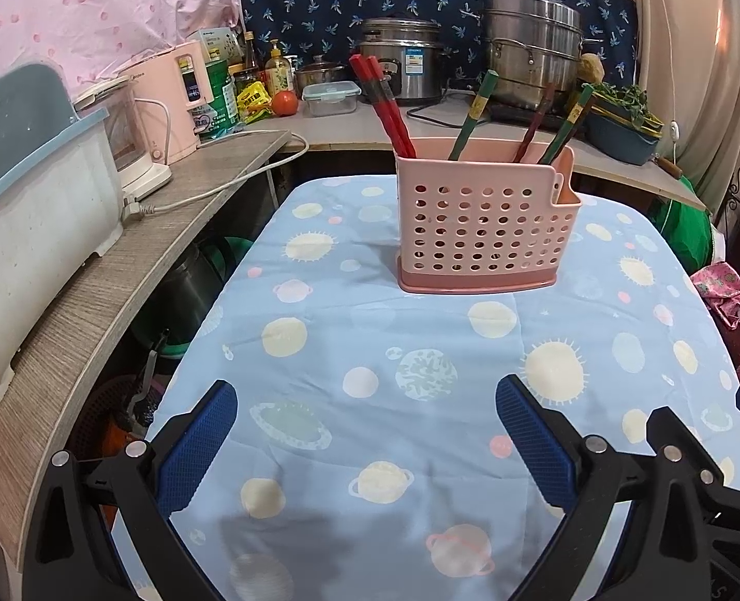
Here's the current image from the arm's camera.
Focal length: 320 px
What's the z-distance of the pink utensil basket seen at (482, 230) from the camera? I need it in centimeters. I'd say 27.7cm.
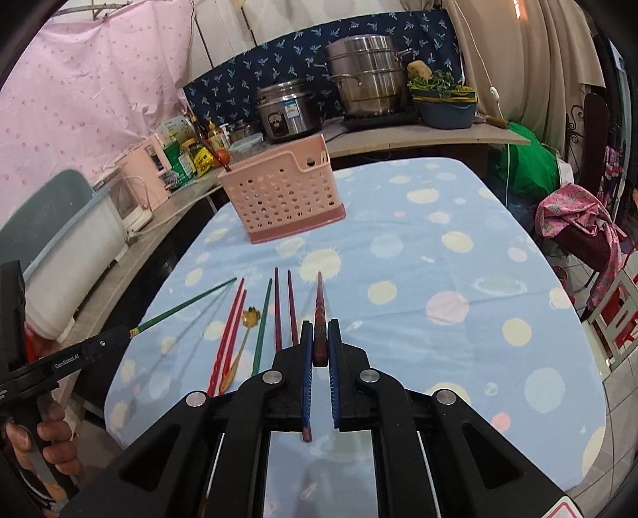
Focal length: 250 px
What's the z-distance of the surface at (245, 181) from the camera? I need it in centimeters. I'd say 37.4cm.
